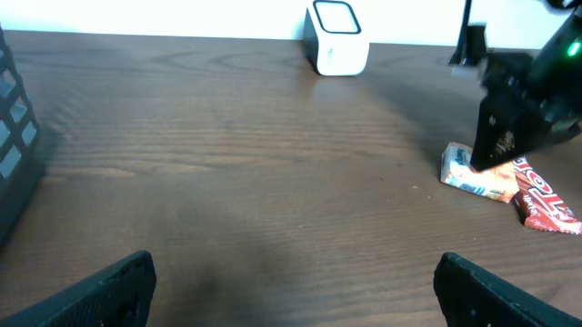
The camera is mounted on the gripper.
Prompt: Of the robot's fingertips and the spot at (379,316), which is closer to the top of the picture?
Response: the robot's fingertips

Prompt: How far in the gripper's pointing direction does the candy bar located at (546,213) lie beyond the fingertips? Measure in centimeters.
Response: 18.1 centimetres

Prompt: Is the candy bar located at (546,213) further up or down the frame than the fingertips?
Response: up

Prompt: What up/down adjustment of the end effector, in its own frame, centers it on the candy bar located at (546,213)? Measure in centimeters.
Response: down 10.8 centimetres

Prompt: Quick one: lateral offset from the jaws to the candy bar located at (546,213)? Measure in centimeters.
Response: right 26.5 centimetres

